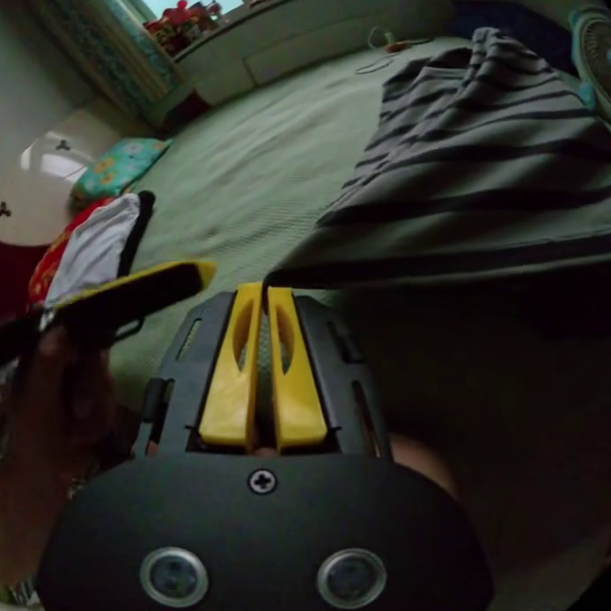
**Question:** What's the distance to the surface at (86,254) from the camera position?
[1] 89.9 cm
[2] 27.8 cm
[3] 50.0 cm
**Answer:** [3]

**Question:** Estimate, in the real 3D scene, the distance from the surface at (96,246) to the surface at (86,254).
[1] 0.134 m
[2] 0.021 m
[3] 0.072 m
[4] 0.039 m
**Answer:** [4]

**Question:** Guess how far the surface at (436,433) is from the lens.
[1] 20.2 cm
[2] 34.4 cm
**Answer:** [1]

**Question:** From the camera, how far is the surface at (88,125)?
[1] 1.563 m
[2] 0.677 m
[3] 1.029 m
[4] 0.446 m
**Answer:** [3]

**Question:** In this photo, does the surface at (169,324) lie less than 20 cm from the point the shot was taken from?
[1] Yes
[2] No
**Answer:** [2]

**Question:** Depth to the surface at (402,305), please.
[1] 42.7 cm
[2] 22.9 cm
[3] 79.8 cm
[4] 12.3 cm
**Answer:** [2]

